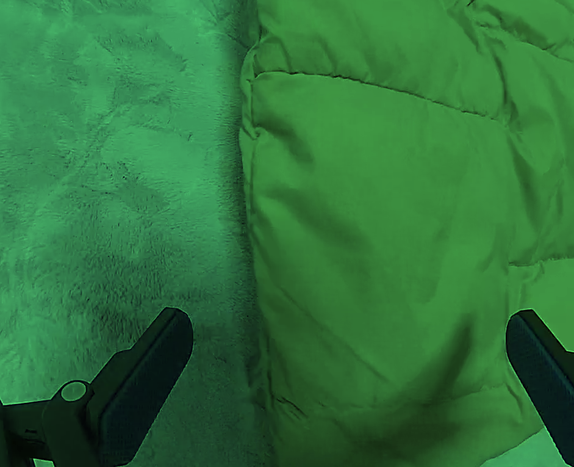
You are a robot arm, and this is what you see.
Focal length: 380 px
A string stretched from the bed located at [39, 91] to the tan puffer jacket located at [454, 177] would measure 0.19 meters.
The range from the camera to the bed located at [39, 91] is 0.14 meters.
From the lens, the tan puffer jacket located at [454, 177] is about 0.13 meters away.
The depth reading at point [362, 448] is 0.13 meters.
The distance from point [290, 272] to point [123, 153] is 0.09 meters.
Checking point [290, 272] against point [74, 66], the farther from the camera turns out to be point [74, 66].
